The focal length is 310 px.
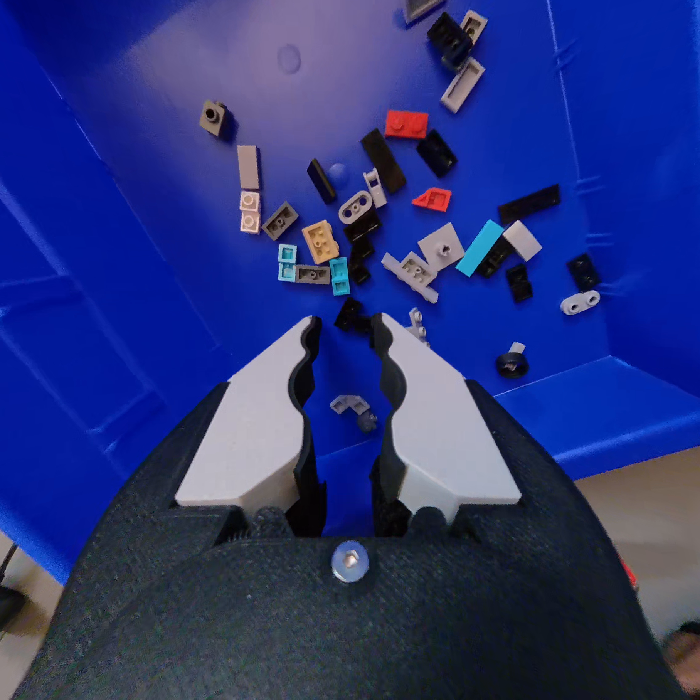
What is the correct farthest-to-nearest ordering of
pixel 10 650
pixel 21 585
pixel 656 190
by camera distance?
1. pixel 10 650
2. pixel 21 585
3. pixel 656 190

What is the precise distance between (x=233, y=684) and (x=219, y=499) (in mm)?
29

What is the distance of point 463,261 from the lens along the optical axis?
0.461 feet

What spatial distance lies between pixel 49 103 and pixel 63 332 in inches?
3.86

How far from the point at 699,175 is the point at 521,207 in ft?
0.171

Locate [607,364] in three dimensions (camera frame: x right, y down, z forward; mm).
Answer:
(126, 7, 151)

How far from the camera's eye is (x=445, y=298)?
15.0 centimetres

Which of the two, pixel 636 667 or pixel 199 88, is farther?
pixel 199 88

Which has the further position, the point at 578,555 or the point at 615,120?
the point at 615,120

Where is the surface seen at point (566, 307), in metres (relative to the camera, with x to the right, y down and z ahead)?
(0.101, -0.020, 0.145)

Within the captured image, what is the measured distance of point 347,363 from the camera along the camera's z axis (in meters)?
0.165

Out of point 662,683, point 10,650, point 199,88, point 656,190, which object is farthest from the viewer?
point 10,650

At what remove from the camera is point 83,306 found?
0.346ft

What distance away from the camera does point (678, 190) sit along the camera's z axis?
0.316ft

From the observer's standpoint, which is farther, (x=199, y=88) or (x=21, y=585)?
(x=21, y=585)

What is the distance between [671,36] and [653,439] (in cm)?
12.6

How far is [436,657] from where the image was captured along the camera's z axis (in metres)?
0.041

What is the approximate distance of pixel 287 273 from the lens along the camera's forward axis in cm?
14.7

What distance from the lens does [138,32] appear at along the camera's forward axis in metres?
0.120

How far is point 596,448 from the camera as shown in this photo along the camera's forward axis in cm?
12.1

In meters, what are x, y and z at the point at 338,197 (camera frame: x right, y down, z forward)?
(-0.005, -0.067, 0.136)

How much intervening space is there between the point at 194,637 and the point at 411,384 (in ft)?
0.231

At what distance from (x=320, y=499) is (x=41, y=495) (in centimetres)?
10.5
